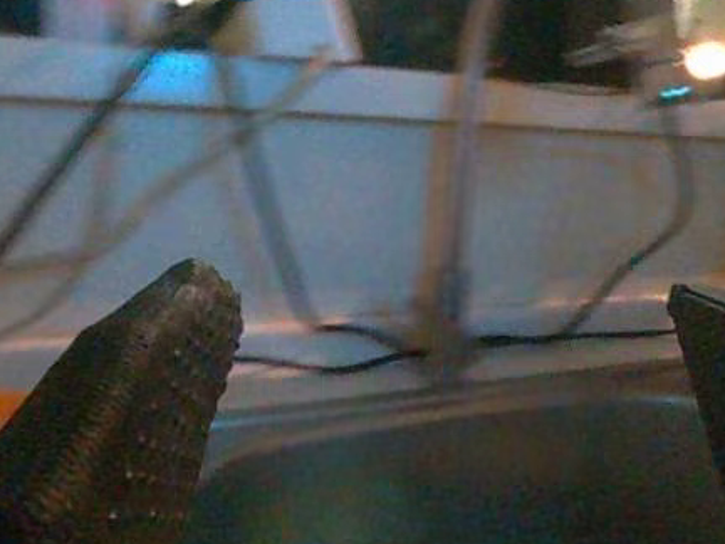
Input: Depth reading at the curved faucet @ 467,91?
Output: around 48.2 cm
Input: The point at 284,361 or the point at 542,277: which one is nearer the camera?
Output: the point at 284,361
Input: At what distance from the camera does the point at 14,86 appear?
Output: around 41.7 cm
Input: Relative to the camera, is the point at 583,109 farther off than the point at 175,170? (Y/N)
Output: Y
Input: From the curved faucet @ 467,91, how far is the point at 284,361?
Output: around 24.6 cm
